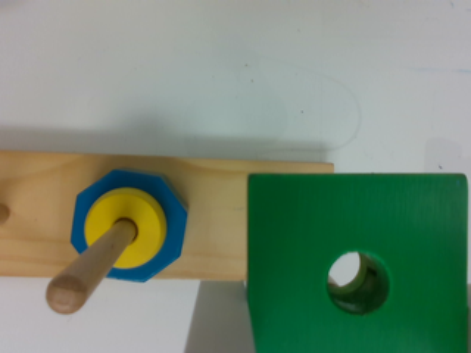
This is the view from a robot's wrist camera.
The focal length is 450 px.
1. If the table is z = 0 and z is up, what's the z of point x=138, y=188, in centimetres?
5.2 centimetres
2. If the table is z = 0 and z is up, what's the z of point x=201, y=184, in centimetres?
2.0 centimetres
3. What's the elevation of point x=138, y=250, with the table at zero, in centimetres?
6.8 centimetres
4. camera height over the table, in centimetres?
33.6 centimetres
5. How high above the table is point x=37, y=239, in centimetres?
1.9 centimetres
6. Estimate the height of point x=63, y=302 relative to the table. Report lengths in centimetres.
18.7 centimetres
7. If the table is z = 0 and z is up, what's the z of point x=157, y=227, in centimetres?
6.8 centimetres
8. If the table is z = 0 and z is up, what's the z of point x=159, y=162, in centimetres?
1.8 centimetres
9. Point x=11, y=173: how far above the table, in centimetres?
1.9 centimetres
